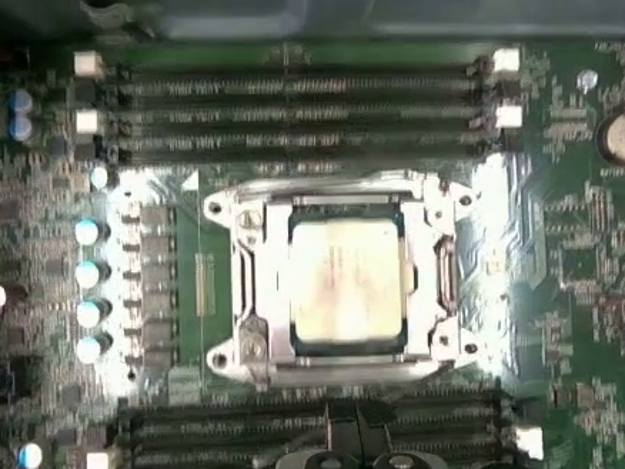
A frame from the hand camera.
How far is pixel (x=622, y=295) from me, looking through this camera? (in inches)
About 8.7 inches.

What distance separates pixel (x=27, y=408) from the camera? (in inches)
It's roughly 8.1 inches from the lens.

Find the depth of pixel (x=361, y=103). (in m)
Pixel (x=361, y=103) sits about 0.212 metres away.

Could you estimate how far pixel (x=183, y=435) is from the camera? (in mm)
Looks like 207 millimetres.

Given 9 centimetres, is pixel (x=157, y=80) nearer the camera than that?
no

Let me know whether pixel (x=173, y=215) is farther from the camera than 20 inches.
no

